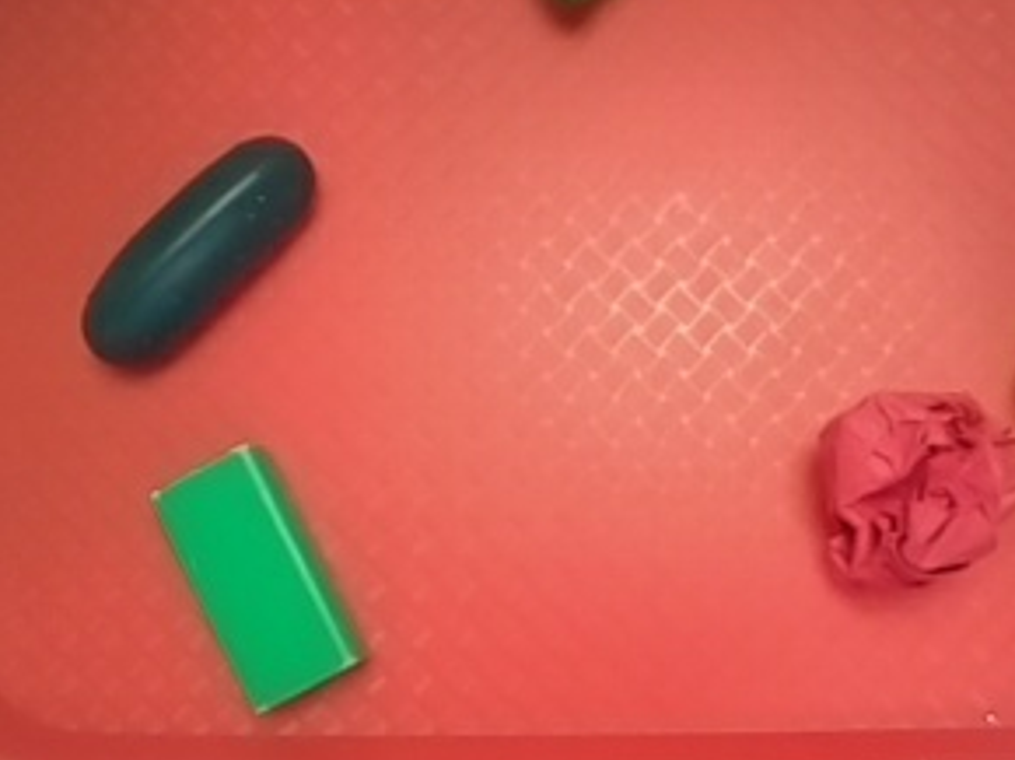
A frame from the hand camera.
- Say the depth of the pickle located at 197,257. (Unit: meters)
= 0.291
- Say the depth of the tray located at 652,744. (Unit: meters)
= 0.290
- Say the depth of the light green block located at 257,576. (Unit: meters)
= 0.290
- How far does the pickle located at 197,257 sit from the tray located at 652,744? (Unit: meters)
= 0.169
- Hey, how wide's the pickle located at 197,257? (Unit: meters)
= 0.028
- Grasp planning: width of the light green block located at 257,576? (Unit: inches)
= 1.3
